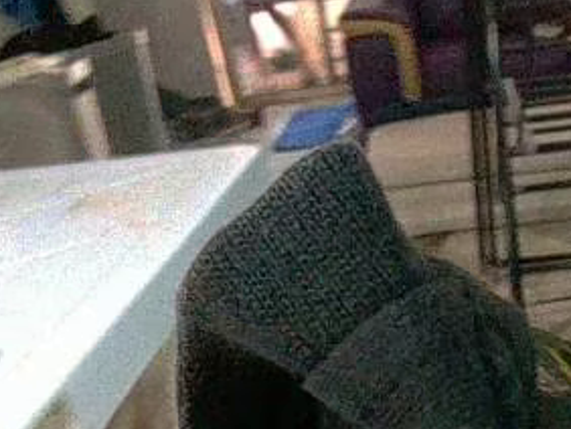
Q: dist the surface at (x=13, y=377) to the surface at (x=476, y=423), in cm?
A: 39 cm
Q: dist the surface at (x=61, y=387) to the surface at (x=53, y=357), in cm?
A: 3 cm
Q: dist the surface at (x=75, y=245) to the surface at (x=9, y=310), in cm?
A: 9 cm
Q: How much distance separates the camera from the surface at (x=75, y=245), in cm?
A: 58 cm
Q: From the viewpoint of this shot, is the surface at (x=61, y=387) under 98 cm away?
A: Yes
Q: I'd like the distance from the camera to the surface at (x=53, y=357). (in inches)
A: 17 in
